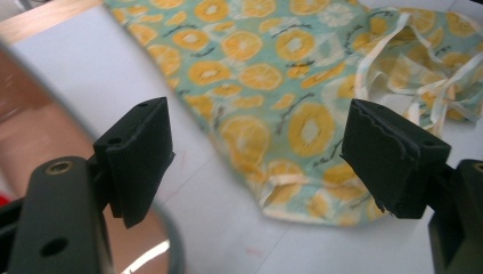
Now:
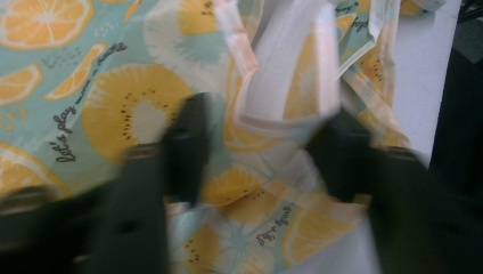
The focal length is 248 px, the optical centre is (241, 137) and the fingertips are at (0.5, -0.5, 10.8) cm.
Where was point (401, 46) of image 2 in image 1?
[450, 135]
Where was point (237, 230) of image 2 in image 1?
[337, 201]
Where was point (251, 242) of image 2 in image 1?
[345, 209]
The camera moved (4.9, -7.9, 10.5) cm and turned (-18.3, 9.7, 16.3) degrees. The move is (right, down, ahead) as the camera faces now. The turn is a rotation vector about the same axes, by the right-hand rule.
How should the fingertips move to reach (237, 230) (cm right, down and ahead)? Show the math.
Match in image 1: (337, 201)
Lens distortion: small
Without the rotation = (337, 201) rotated by (18.3, -9.7, -16.3) degrees = (293, 98)
Parallax in y = 98 - 230 = -132 px
Pixels from centre = 98 - 137 = -39 px
Depth = (focal length × move down - pixels from centre × move ahead) / parallax = (248 × (-7.9) - (-39) × 10.5) / (-132) = (-1959.2 - (-409.5)) / (-132) = -1549.7 / (-132) = 11.7 cm
Right of the camera = (x - centre x) × depth / focal length = (237 - 241) × 11.7 / 248 = -0.2 cm
Down from the camera = (y - centre y) × depth / focal length = (230 - 137) × 11.7 / 248 = 4.4 cm
Offset = (right, down, depth) - fingertips = (-0.2, 4.4, 11.7) - (0.5, -0.5, 10.8) = (-0.7, 4.9, 0.9) cm
Would closing now pinch that exact spot? no
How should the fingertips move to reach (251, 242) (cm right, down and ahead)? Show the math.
Match in image 1: (345, 209)
Lens distortion: small
Without the rotation = (345, 209) rotated by (18.3, -9.7, -16.3) degrees = (301, 103)
Parallax in y = 103 - 242 = -139 px
Pixels from centre = 103 - 137 = -34 px
Depth = (focal length × move down - pixels from centre × move ahead) / parallax = (248 × (-7.9) - (-34) × 10.5) / (-139) = (-1959.2 - (-357)) / (-139) = -1602.2 / (-139) = 11.5 cm
Right of the camera = (x - centre x) × depth / focal length = (251 - 241) × 11.5 / 248 = 0.5 cm
Down from the camera = (y - centre y) × depth / focal length = (242 - 137) × 11.5 / 248 = 4.9 cm
Offset = (right, down, depth) - fingertips = (0.5, 4.9, 11.5) - (0.5, -0.5, 10.8) = (0.0, 5.4, 0.7) cm
Would closing now pinch that exact spot? no
